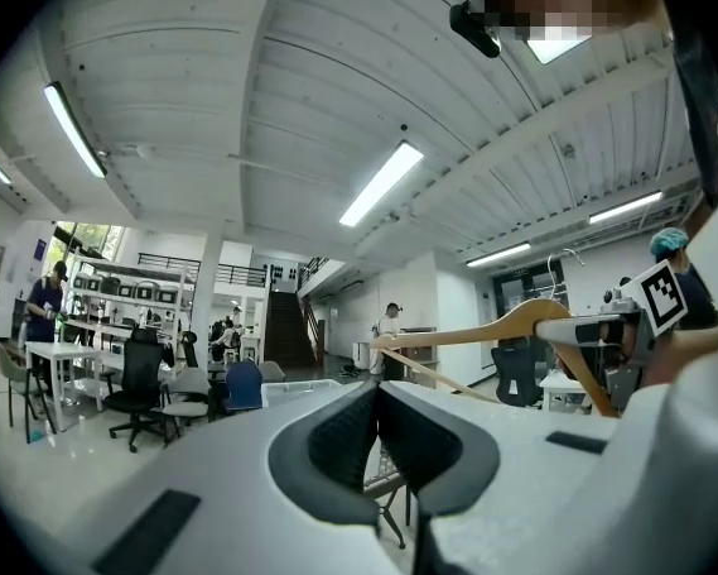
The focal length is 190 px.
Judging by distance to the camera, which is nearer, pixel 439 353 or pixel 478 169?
pixel 478 169

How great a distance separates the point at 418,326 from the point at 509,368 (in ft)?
6.434

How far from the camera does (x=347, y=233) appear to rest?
3.110 meters

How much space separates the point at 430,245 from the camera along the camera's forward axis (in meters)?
3.419

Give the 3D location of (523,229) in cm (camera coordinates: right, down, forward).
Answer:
(276.3, -100.8, 251.3)

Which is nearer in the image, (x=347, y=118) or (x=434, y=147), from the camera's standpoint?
(x=347, y=118)

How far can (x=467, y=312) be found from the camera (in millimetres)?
3591

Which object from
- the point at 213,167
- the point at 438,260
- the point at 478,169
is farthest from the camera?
the point at 438,260

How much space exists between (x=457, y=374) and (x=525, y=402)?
183.2cm

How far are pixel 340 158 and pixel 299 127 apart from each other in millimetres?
483

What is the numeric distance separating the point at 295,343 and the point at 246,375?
3.384 metres

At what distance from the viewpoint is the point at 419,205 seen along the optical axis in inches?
82.12

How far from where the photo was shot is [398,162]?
1.243 m

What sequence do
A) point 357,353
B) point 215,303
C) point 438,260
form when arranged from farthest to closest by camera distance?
point 215,303
point 357,353
point 438,260

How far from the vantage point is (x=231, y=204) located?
2238 mm

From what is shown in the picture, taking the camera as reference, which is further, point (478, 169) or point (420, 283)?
point (420, 283)

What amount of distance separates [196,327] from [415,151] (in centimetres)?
321.8

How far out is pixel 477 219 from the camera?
2475mm

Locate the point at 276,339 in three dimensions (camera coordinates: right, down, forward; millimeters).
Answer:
(-2359, 1473, 5154)

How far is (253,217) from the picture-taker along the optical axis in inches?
102.59

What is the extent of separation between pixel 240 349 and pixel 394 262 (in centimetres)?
411.9

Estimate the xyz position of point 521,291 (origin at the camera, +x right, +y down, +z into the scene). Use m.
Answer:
(4.024, 0.081, 3.795)

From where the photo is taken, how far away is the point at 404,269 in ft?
13.289
